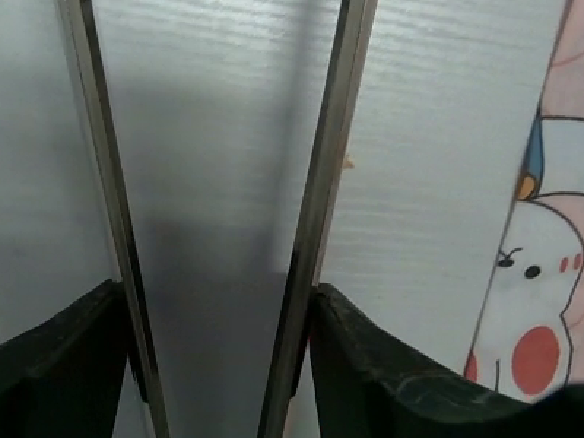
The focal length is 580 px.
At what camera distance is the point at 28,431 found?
0.077m

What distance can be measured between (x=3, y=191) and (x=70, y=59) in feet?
0.119

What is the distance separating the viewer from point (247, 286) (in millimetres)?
153

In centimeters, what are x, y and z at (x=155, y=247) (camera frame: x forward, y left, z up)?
(14.5, 3.5, -0.7)

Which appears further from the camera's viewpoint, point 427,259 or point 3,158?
point 427,259

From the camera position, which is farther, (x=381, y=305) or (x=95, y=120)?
(x=381, y=305)

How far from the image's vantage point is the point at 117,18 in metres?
0.130

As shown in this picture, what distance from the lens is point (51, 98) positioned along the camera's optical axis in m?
0.131

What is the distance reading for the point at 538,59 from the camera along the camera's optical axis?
6.05 inches

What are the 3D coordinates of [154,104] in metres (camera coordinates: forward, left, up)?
(0.137, 0.033, 0.028)

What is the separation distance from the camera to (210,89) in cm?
13.9

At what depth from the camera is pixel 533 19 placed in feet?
0.494

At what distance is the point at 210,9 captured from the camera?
13.4 cm

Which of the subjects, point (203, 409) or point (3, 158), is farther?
point (203, 409)

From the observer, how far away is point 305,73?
142mm

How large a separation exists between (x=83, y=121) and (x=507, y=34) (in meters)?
0.108

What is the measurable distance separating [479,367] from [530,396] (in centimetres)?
2.1

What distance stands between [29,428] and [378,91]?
0.110m

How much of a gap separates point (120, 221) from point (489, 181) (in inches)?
3.88

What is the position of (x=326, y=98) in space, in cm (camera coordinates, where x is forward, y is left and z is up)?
(14.5, -0.8, 3.0)

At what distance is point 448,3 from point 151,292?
0.105 m
